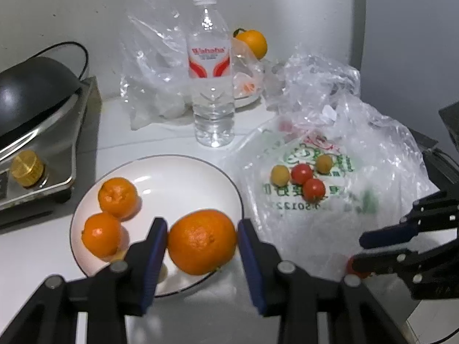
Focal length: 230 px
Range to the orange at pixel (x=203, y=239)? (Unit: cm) ~10.9 cm.
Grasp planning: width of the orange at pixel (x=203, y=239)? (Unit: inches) ~1.5 in.
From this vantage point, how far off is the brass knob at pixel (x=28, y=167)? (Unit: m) ~0.188 m.
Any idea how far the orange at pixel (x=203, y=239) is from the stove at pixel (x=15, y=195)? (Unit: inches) ~9.0 in.
